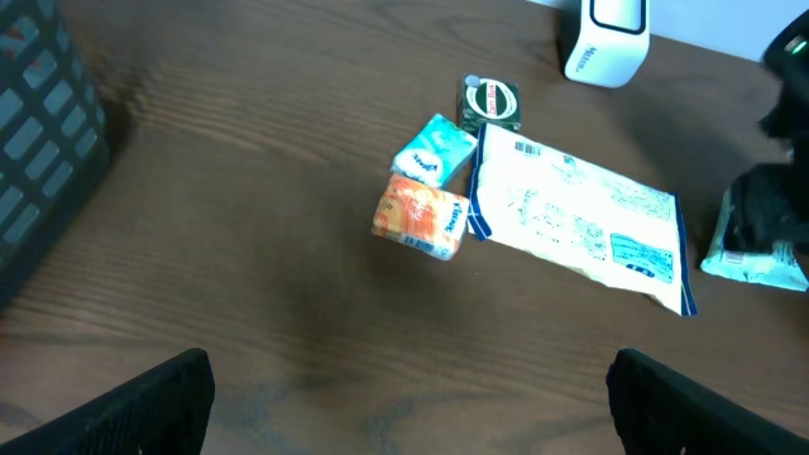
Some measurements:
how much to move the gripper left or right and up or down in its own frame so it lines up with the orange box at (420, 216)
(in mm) Go 11 millimetres to the right and 71 millimetres down.
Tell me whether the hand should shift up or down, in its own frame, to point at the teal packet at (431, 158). Go down.
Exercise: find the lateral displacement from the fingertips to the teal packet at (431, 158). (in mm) Probably 21 millimetres to the right.
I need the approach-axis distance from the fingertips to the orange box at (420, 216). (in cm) That'd be 24.3 centimetres.
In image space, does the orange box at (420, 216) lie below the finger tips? Nope.
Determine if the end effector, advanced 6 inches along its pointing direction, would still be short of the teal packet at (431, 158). Yep.
